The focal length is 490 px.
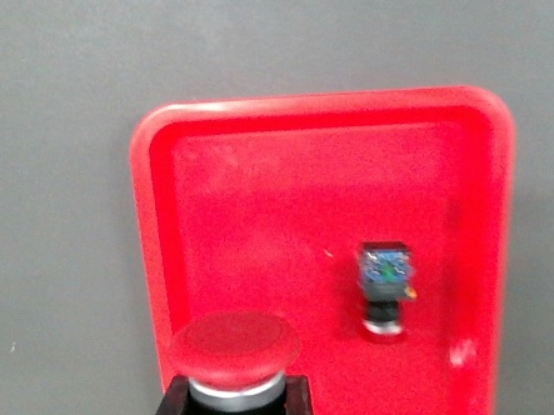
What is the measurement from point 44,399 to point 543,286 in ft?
1.43

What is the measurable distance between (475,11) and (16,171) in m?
0.35

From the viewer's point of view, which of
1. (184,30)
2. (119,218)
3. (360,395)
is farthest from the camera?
(360,395)

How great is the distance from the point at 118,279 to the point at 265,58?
20.6 cm

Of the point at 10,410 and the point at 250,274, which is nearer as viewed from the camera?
the point at 250,274

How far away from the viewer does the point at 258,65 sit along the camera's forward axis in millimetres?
353

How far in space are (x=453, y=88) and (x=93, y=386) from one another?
1.224 ft

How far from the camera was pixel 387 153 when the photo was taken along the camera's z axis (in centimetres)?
36.6

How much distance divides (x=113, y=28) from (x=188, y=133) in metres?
0.09

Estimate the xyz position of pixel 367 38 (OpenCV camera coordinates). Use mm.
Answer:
(63, -119, 350)

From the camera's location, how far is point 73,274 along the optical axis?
0.39 m

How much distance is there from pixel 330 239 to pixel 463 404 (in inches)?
7.26

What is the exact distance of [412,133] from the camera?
1.189ft

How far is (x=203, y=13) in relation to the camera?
0.34m

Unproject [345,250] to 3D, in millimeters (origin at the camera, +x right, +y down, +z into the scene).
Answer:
(54, 34, 382)

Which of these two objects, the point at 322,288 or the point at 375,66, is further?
the point at 322,288

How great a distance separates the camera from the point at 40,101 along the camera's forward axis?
35.7 centimetres

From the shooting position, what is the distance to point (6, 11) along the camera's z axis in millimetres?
344

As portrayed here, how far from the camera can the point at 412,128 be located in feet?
1.19

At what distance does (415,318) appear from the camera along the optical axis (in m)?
0.40

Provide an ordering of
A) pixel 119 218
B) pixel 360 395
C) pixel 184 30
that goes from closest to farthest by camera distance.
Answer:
pixel 184 30
pixel 119 218
pixel 360 395

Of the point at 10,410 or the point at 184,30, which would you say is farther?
the point at 10,410

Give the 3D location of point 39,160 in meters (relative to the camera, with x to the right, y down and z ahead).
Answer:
(-0.180, -0.035, 0.366)
